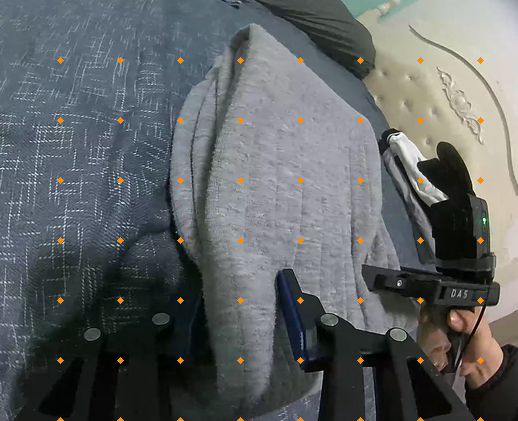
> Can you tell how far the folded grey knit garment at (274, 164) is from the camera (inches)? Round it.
Depth: 5 in.
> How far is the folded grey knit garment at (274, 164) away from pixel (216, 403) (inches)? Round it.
Best guess: 5 in.
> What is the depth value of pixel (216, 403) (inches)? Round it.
Somewhere near 3 in.
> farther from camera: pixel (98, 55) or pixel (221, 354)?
It's pixel (98, 55).
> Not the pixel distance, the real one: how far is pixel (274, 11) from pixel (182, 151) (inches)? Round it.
It comes to 30 in.
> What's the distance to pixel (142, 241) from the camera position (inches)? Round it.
4 in.
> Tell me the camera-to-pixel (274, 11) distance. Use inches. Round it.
It's roughly 22 in from the lens.
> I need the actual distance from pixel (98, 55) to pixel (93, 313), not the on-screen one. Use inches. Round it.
The distance is about 7 in.
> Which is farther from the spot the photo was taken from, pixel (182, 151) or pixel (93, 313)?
Pixel (182, 151) is deeper.
